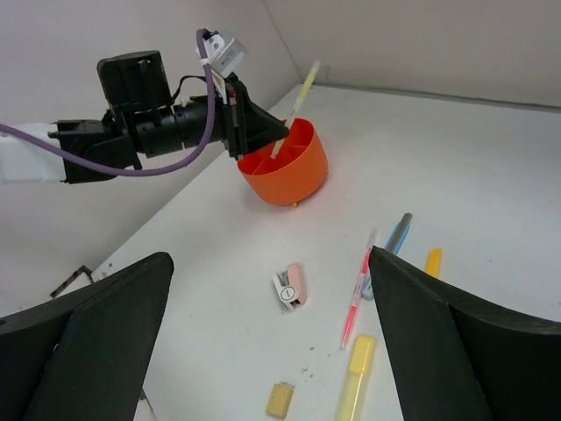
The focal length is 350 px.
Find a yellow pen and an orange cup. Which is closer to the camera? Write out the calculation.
Yellow pen: at (365, 344), depth ~ 39.8 cm
Orange cup: at (283, 180), depth ~ 56.7 cm
Comparison: 39.8 < 56.7
Closer: yellow pen
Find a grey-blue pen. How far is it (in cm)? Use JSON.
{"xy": [398, 236], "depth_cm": 47.7}
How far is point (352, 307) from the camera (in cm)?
44.0
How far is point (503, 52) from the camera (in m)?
0.527
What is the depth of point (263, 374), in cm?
43.9
